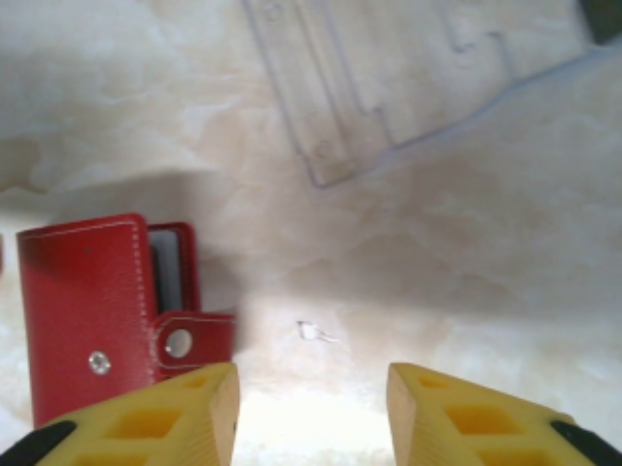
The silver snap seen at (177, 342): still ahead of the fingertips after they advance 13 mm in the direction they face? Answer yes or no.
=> Yes
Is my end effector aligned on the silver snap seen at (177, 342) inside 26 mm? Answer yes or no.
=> No
